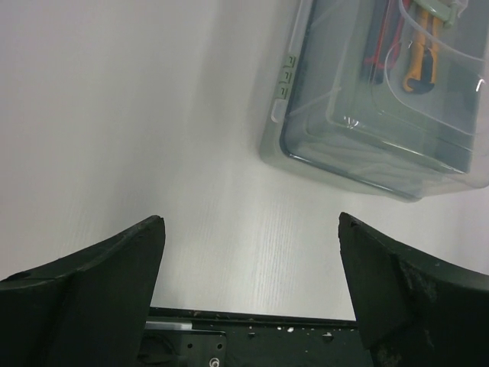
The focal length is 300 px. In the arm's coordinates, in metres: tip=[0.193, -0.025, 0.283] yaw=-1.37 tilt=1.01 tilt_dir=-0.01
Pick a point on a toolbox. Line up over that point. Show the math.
Toolbox: at (380, 101)
Spot straight below the gripper: (190, 218)
Offset right in the picture ≈ 0.160 m
Offset up in the picture ≈ 0.112 m
Picture right, in the arm's axes = (cos(yaw), sin(yaw)) = (cos(-1.37), sin(-1.37)) = (0.199, -0.980)
Picture up, in the arm's axes = (-sin(yaw), cos(yaw)) = (0.980, 0.199)
Move = offset right × picture right + offset up × picture up = 0.160 × (0.199, -0.980) + 0.112 × (0.980, 0.199) = (0.142, -0.135) m
New position = tip + move = (0.193, -0.025) + (0.142, -0.135) = (0.335, -0.160) m
Length of the move = √(0.142² + (-0.135)²) = 0.196 m
Already lined up (within 0.02 m)? 0.196 ≥ 0.02, so no
